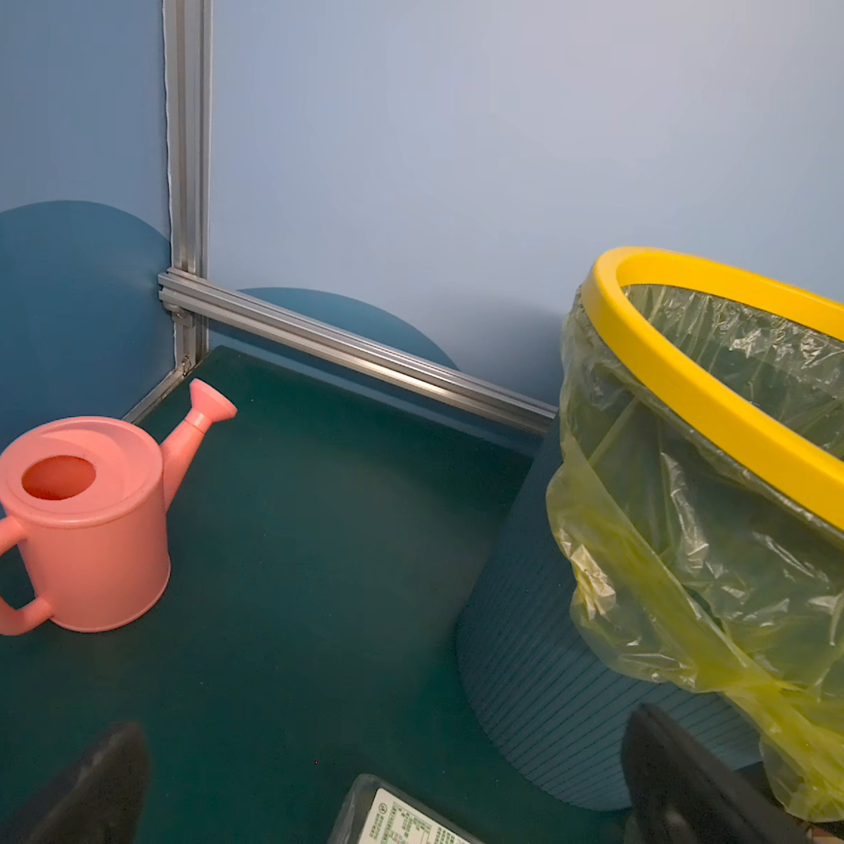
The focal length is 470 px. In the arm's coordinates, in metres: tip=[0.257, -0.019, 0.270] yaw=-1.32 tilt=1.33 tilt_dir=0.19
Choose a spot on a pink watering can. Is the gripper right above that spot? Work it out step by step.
Pink watering can: pixel (88, 479)
Where the gripper would land: below the image
Error right in the image ~ -0.153 m
Error up in the image ~ 0.197 m
Image right, in the arm's axes = (cos(yaw), sin(yaw)) = (cos(-1.32), sin(-1.32)) = (0.248, -0.969)
Image up, in the arm's axes = (-sin(yaw), cos(yaw)) = (0.969, 0.248)
Move = error right * image right + error up * image up = -0.153 * (0.248, -0.969) + 0.197 * (0.969, 0.248) = (0.153, 0.197) m
New position = tip + move = (0.257, -0.019) + (0.153, 0.197) = (0.410, 0.178) m
Length of the move = sqrt(0.153**2 + 0.197**2) = 0.249 m
Lined up (within 0.02 m)? 0.249 >= 0.02, so no
